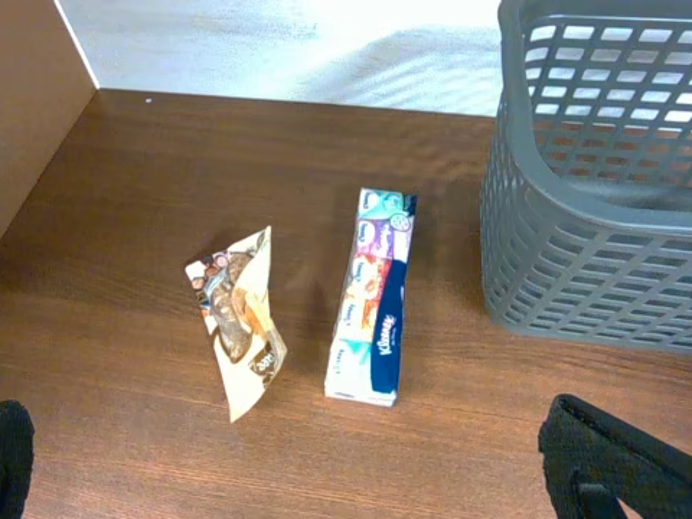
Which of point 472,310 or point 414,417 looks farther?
point 472,310

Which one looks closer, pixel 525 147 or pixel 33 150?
pixel 525 147

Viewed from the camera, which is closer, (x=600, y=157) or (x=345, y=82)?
(x=600, y=157)

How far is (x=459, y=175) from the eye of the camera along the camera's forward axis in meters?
0.70

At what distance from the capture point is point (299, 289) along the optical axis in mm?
596

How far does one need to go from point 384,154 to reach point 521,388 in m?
0.38

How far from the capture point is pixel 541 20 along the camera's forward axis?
485mm

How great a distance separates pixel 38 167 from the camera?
2.261ft

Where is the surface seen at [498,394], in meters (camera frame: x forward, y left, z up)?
(0.528, -0.166, -0.148)

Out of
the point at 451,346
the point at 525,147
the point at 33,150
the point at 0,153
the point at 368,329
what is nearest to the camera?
the point at 525,147

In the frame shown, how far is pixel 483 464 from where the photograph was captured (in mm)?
488

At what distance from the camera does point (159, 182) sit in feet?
2.26

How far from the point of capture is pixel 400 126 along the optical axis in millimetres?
757

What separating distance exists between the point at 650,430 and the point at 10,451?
59.1cm

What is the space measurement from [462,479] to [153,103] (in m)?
0.74

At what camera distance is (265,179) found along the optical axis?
694 millimetres

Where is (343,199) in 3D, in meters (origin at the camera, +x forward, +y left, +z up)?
(0.675, 0.004, 0.086)

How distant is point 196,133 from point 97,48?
22.5 cm

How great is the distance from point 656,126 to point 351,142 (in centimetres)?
39.5

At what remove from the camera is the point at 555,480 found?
9.9 centimetres

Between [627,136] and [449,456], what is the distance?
45.0 centimetres

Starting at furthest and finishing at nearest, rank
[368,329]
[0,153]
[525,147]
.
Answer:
[0,153] > [368,329] > [525,147]

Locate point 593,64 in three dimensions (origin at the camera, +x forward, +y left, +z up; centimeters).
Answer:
(52.7, -26.7, 21.2)
